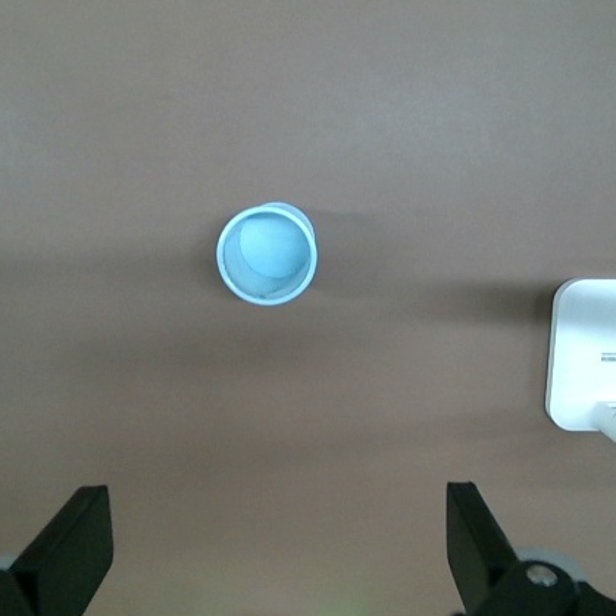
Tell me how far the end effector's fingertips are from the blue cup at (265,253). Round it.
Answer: Something like 17 inches.
